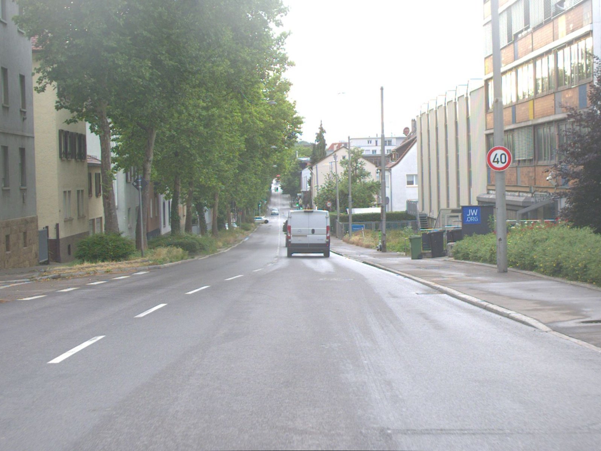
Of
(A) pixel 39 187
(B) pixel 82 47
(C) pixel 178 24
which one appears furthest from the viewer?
(A) pixel 39 187

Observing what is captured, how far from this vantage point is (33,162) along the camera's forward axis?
53.0 m

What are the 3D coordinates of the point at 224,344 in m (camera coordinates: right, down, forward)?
(-0.86, 1.34, 14.55)

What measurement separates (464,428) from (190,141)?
169 ft

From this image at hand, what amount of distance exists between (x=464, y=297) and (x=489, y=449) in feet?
50.0

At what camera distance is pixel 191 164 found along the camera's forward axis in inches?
2363

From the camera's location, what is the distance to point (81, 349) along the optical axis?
47.0ft

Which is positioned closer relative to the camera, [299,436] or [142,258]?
[299,436]

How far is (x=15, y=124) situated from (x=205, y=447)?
138ft

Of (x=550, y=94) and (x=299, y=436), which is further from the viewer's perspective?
(x=550, y=94)

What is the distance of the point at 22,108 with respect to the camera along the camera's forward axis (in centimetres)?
5029

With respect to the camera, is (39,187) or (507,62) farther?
(507,62)

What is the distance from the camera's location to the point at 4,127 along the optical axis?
4682 centimetres

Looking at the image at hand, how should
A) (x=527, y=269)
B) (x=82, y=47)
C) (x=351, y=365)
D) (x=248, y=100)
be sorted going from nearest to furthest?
(x=351, y=365) < (x=527, y=269) < (x=82, y=47) < (x=248, y=100)

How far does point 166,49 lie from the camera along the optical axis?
1529 inches

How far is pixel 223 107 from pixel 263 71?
11.4 feet

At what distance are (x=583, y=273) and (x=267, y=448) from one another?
1877cm

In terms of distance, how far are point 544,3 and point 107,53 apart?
3128 cm

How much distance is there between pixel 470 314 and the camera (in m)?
19.4

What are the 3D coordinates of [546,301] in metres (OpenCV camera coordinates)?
(3.93, 1.20, 20.50)

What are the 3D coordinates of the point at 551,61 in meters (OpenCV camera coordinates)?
(12.14, -7.89, 62.12)

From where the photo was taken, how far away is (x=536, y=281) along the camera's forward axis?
87.2 feet

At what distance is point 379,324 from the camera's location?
1740cm
